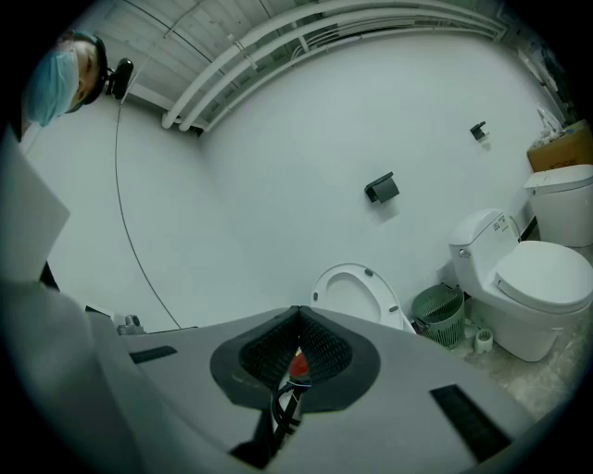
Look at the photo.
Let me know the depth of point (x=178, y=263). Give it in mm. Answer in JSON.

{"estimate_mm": 621}

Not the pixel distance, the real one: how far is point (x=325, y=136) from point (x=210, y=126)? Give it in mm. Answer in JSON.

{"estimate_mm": 1267}

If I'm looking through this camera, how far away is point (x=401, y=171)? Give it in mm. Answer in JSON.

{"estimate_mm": 754}

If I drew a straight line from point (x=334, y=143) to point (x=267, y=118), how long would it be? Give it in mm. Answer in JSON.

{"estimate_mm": 677}

